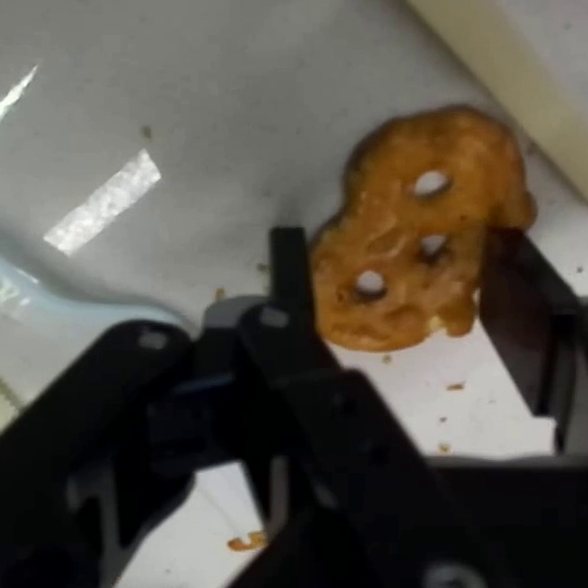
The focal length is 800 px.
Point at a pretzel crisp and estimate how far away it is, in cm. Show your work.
Location: (405, 232)
Opposite edges: (369, 351), (479, 113)
Apparent size = √((479 - 369)² + (351 - 113)²) = 262 px
Physical size ≈ 6.0 cm
Depth = focal length · physical size / apparent size = 800 · 6.0 / 262 = 18.3 cm
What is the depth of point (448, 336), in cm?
18.6
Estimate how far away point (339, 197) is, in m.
0.170
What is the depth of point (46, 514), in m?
0.085
